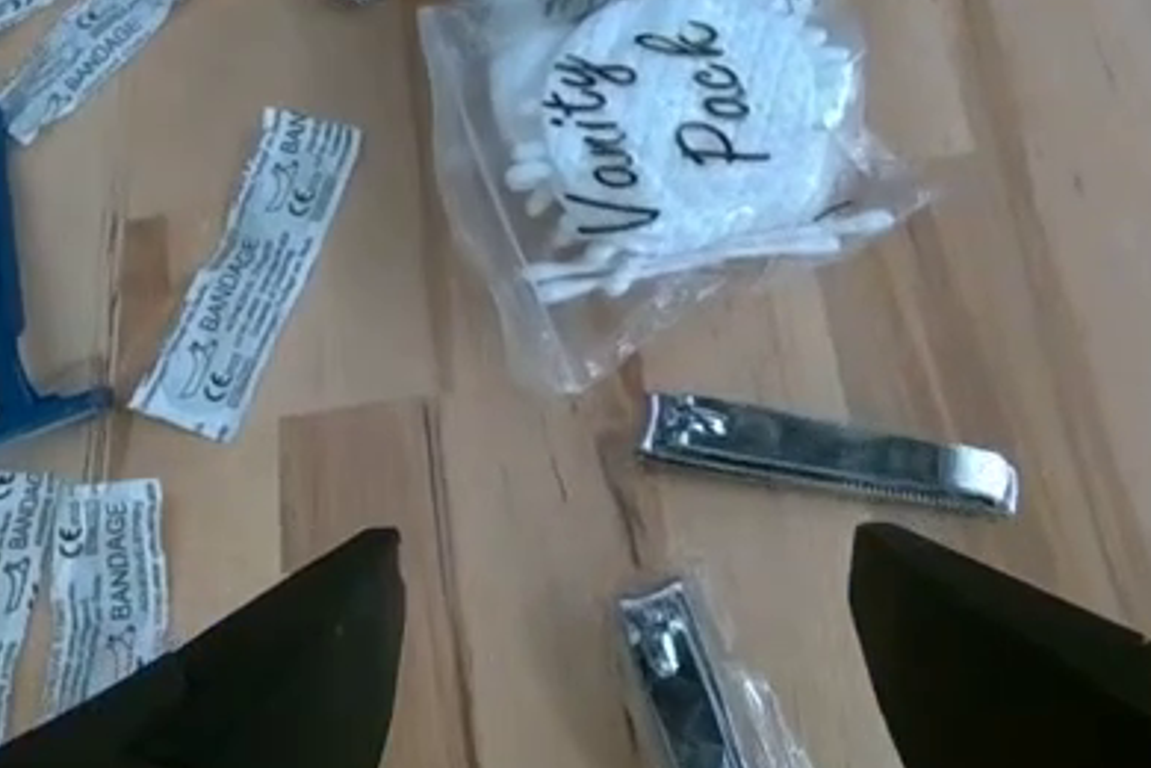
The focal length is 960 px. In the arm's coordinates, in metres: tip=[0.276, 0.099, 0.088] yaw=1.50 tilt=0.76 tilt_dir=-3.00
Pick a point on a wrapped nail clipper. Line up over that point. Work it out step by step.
Wrapped nail clipper: pixel (712, 748)
Going straight down, the gripper lands at: (692, 652)
Gap right in the picture ≈ 0.003 m
Gap up in the picture ≈ -0.018 m
Picture right, in the arm's axes = (cos(yaw), sin(yaw)) = (cos(1.50), sin(1.50)) = (0.071, 0.997)
Picture up, in the arm's axes = (-sin(yaw), cos(yaw)) = (-0.997, 0.071)
Move = gap right * picture right + gap up * picture up = 0.003 * (0.071, 0.997) + (-0.018) * (-0.997, 0.071) = (0.018, 0.002) m
New position = tip + move = (0.276, 0.099) + (0.018, 0.002) = (0.294, 0.101) m
Distance to move = sqrt(0.018^2 + 0.002^2) = 0.018 m
Already lined up (within 0.02 m)? 0.018 < 0.02, so yes
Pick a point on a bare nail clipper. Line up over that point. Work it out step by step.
Bare nail clipper: pixel (830, 459)
Going straight down, the gripper lands at: (692, 652)
Gap right in the picture ≈ 0.030 m
Gap up in the picture ≈ 0.039 m
Picture right, in the arm's axes = (cos(yaw), sin(yaw)) = (cos(1.50), sin(1.50)) = (0.071, 0.997)
Picture up, in the arm's axes = (-sin(yaw), cos(yaw)) = (-0.997, 0.071)
Move = gap right * picture right + gap up * picture up = 0.030 * (0.071, 0.997) + 0.039 * (-0.997, 0.071) = (-0.037, 0.033) m
New position = tip + move = (0.276, 0.099) + (-0.037, 0.033) = (0.239, 0.132) m
Distance to move = sqrt((-0.037)^2 + 0.033^2) = 0.050 m
Already lined up (within 0.02 m)? 0.050 >= 0.02, so no
